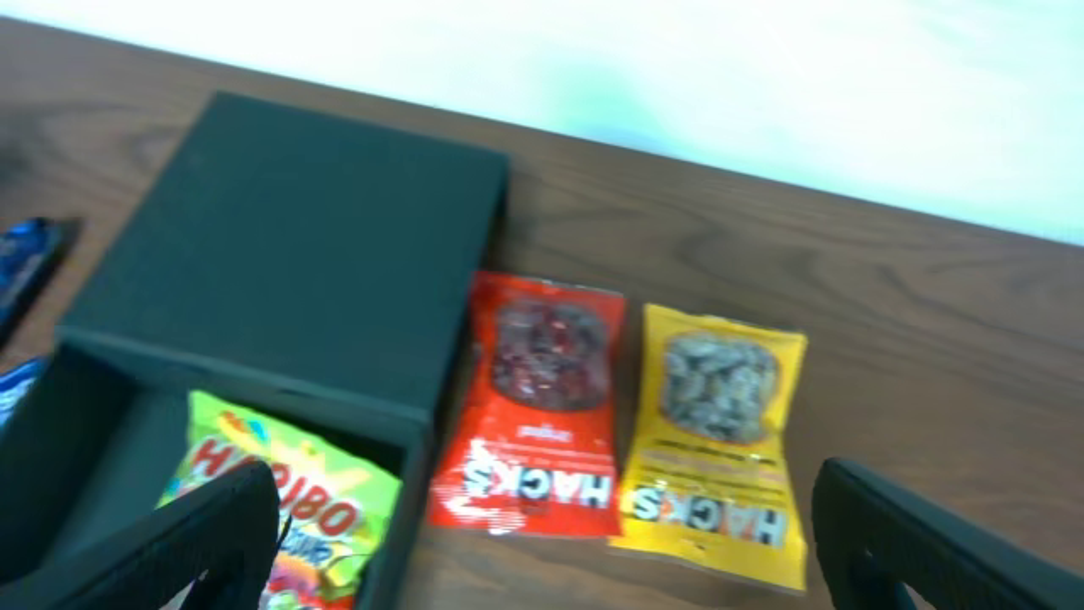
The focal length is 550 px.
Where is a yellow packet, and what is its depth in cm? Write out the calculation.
Pixel: (708, 514)
Endpoints: (707, 567), (744, 324)
Apparent size = √((744 − 707)² + (567 − 324)²) = 246 px
True size ≈ 16.2 cm
Distance = focal length × true size ÷ apparent size = 550 × 16.2 ÷ 246 = 36.2 cm
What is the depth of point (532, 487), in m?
0.329
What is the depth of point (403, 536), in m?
0.294
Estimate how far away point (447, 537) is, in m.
0.330
